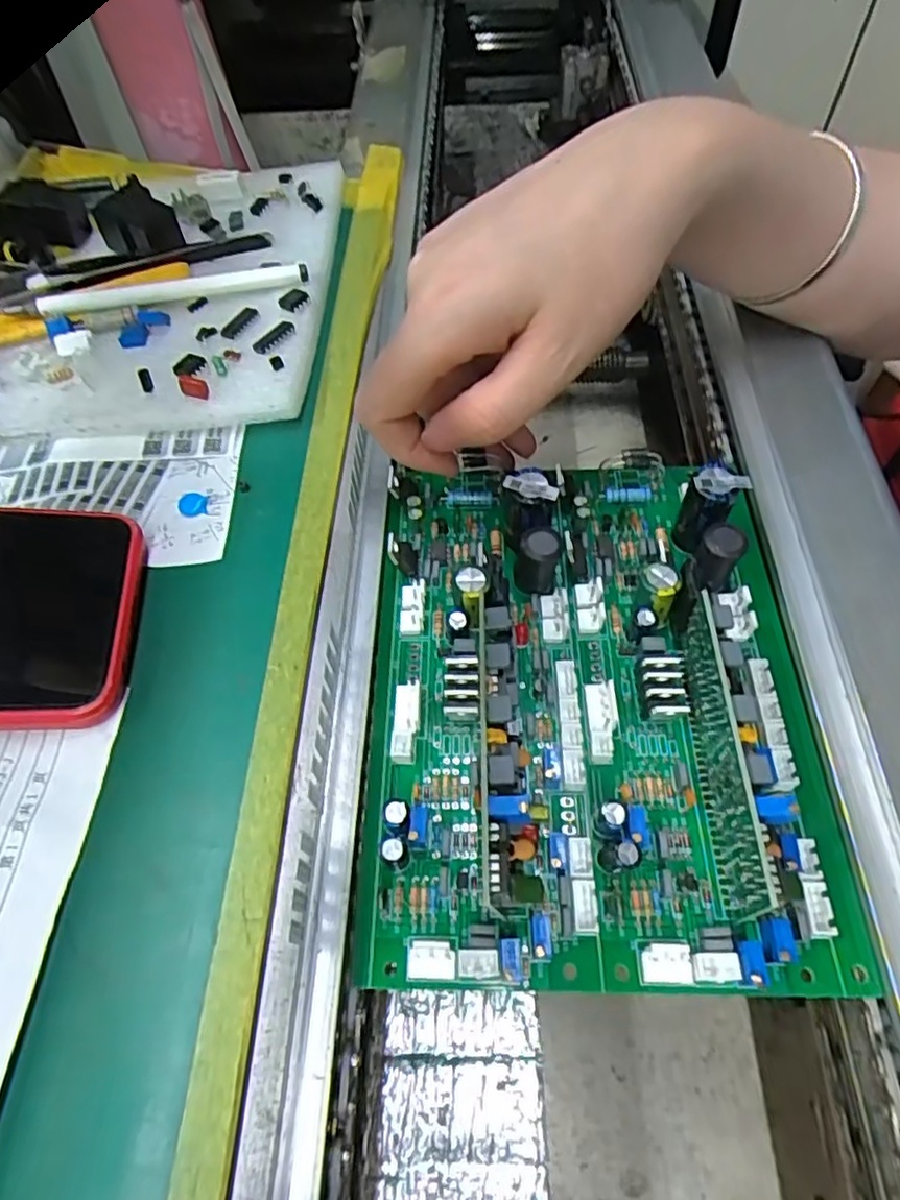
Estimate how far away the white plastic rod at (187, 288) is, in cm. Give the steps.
Edges: (35, 308), (308, 276)
Actual size ≈ 12.0 cm
Size in the image = √((308 - 35)² + (308 - 276)²) = 275 px
Focal length ≈ 670 px
Distance = focal length · actual size / size in the image = 670 · 12.0 / 275 = 29.2 cm
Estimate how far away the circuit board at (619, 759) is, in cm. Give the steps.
Edges: (636, 453), (636, 991)
Actual size ≈ 16.5 cm
Size in the image = 991 - 453 = 538 px
Distance = focal length · actual size / size in the image = 670 · 16.5 / 538 = 20.5 cm
